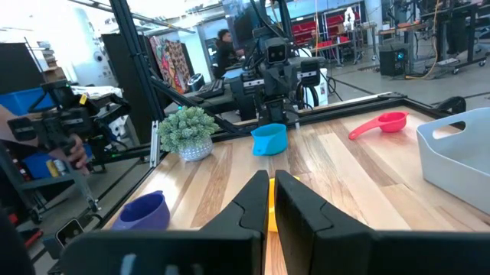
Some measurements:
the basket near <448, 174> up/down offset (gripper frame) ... down: 0.106 m
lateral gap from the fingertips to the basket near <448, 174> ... right: 0.263 m
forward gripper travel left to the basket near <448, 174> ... 0.201 m
